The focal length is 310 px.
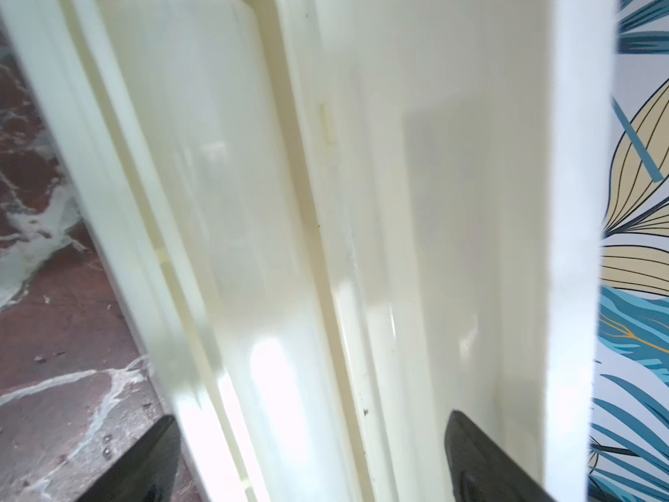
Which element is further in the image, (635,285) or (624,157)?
(635,285)

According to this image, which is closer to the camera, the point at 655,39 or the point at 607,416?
the point at 655,39

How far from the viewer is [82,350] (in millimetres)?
131

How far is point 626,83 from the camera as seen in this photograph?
0.434 m

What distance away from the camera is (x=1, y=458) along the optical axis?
0.377 ft

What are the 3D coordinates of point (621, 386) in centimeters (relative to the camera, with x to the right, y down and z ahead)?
(47.6, 21.2, 55.8)

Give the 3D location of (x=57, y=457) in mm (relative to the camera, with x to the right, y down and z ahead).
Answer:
(-123, 86, 128)

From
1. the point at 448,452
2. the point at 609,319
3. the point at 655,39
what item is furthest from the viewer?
the point at 609,319

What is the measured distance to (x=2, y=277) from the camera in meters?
0.111

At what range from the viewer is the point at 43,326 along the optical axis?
0.120 metres

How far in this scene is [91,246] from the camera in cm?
13.0

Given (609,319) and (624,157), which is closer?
(624,157)

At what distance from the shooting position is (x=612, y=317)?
533 millimetres

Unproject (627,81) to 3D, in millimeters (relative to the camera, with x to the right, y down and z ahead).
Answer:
(378, -206, 432)

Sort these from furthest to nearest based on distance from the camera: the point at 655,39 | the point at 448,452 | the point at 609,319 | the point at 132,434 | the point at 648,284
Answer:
the point at 609,319 > the point at 648,284 > the point at 655,39 > the point at 132,434 > the point at 448,452

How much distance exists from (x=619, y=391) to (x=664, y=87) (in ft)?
1.455

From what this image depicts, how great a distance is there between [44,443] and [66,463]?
0.014 m

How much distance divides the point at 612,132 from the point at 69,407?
25.09 inches

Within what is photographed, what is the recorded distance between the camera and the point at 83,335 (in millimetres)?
130

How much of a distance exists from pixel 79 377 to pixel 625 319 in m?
0.691

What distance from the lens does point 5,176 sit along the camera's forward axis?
109 mm

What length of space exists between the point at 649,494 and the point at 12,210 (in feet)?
3.019

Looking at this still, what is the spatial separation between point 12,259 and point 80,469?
94 mm
